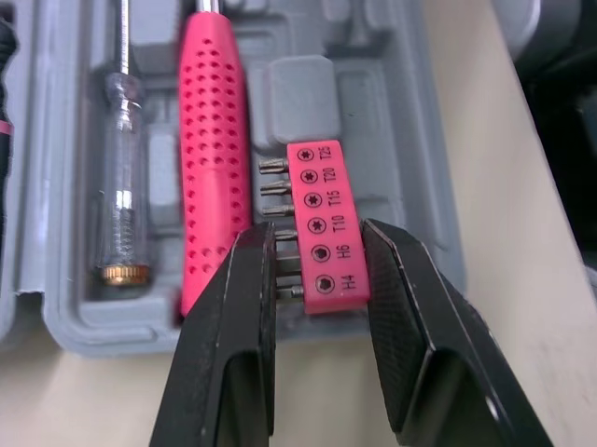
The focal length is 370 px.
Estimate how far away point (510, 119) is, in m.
0.14
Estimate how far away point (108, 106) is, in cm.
11.7
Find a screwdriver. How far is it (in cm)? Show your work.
Location: (215, 148)
Edges: (181, 157), (248, 157)
Size in the image = 248 − 181 = 67 px
True size ≈ 2.0 cm
Distance = focal length × true size / size in the image = 370 × 2.0 / 67 = 11.0 cm
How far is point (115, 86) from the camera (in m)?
0.11
